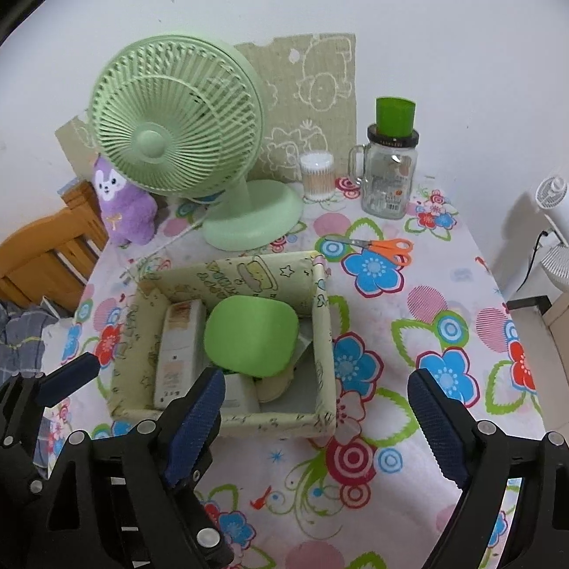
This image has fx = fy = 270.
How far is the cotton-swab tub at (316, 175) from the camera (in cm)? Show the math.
True span ≈ 5.4 cm
Edges: (301, 177), (335, 174)
Span in pixels = √((335 - 301)² + (177 - 174)²) = 34 px
Depth = focal length · true span / span in pixels = 270 · 5.4 / 34 = 42.9 cm
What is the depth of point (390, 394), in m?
0.261
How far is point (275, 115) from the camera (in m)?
0.375
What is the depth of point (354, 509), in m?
0.199
